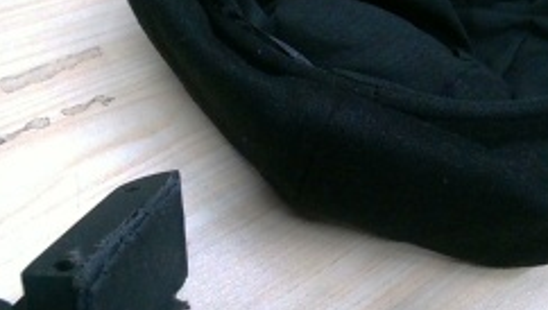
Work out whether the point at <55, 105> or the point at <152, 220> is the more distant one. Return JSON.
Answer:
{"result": "point at <55, 105>"}
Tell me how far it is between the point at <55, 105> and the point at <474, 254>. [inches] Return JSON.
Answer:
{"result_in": 6.4}
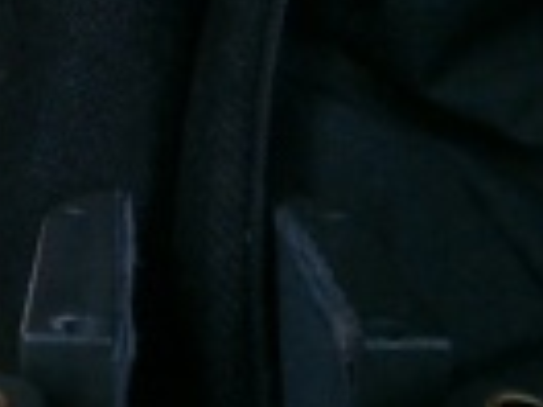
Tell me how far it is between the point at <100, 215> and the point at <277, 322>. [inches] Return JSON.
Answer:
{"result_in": 0.8}
